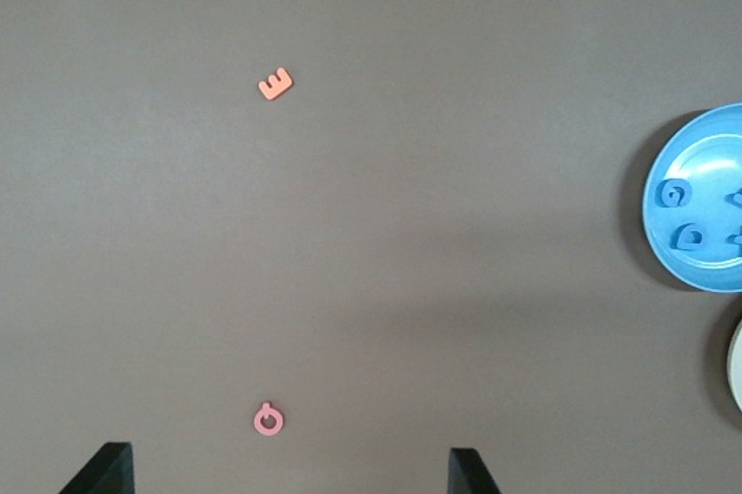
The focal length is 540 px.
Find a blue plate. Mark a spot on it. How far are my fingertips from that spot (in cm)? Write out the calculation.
Where the fingertips would meet: pixel (291, 473), depth ~ 16.4 cm
Blue plate: pixel (703, 191), depth ~ 57.9 cm
Ahead = object depth - fingertip depth = 57.9 - 16.4 = 41.5 cm
Right of the fingertips ~ 42.2 cm
Down from the fingertips ~ -14.8 cm
Distance = sqrt(ahead**2 + right**2 + down**2) = sqrt(41.5**2 + 42.2**2 + (-14.8)**2) = 61.0 cm
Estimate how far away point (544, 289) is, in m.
0.597
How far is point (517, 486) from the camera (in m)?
0.630
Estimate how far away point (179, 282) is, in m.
0.592
